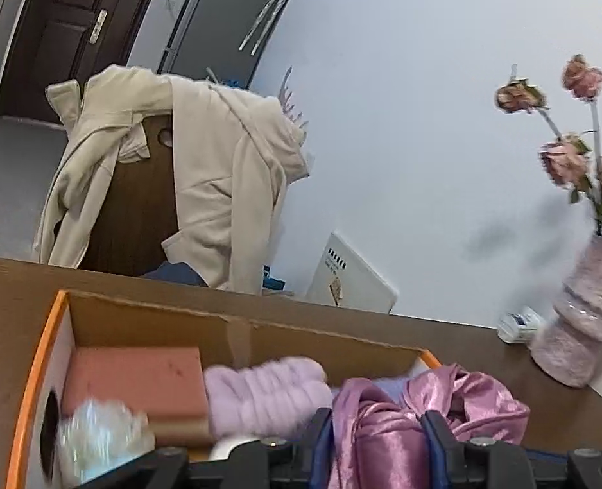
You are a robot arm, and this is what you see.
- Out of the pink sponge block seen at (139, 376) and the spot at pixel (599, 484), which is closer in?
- The spot at pixel (599, 484)
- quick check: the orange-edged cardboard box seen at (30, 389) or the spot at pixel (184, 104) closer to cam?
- The orange-edged cardboard box seen at (30, 389)
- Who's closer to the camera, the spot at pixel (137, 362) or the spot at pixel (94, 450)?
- The spot at pixel (94, 450)
